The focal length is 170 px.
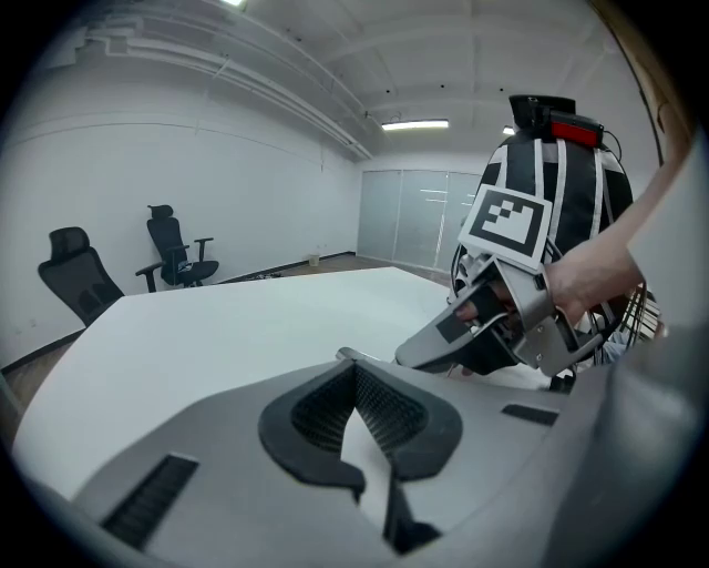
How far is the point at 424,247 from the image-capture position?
377.7 cm

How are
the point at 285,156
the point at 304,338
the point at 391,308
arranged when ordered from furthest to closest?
the point at 285,156 → the point at 391,308 → the point at 304,338

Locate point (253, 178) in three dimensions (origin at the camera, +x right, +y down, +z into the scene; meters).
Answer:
(-1.443, -1.469, 1.956)

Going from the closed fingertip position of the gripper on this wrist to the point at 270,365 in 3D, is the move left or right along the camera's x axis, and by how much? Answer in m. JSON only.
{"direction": "left", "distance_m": 0.113}

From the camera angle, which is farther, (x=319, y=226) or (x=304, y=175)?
(x=319, y=226)

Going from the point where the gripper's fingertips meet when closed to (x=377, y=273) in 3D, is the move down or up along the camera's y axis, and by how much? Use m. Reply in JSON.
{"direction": "up", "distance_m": 0.079}

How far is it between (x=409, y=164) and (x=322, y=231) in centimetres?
260.1

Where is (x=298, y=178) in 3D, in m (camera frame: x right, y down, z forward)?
(-0.992, -1.836, 2.635)

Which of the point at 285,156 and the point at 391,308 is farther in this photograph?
the point at 285,156

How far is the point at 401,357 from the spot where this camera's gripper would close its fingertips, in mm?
59

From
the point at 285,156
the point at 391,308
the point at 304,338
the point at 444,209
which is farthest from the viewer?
the point at 444,209

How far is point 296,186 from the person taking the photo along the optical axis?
2.657 metres

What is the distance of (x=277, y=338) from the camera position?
232mm

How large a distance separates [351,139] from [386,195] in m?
1.562

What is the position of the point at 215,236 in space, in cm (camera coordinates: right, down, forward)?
(-179.3, -56.8, 176.3)

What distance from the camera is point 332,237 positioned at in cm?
392.1

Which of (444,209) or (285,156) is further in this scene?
(444,209)

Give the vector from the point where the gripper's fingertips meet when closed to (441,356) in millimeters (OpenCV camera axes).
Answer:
(66, 11, 16)

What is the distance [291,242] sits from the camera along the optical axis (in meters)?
2.932

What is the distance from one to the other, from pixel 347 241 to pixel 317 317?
4339 mm

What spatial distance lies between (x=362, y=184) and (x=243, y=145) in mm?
3058

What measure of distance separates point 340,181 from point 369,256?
2.077 m

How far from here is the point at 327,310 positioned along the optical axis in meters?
0.332

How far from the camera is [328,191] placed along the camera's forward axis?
337.9 centimetres

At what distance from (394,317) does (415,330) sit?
0.166 ft

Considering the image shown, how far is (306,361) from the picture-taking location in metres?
0.203

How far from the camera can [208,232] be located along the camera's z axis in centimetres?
166.7
